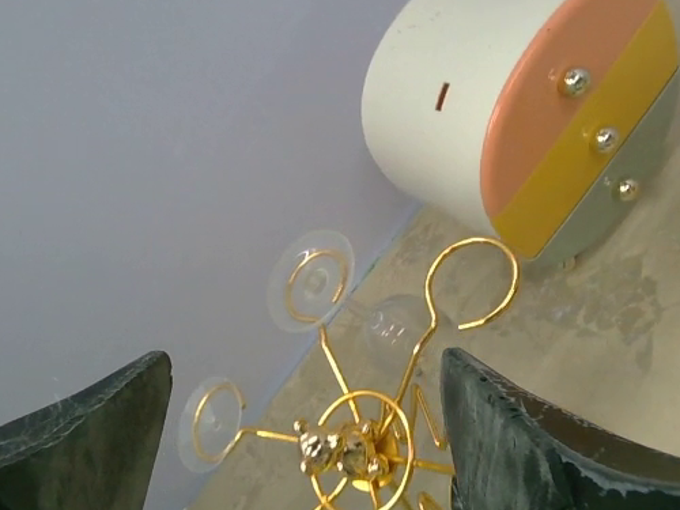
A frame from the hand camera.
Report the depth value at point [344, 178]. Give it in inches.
25.8 in
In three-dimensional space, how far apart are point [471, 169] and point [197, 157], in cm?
28.5 cm
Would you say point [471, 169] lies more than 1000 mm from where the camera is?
no
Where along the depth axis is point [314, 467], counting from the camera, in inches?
9.5 in
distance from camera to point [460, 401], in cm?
12.4 cm
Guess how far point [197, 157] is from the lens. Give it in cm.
54.7 cm
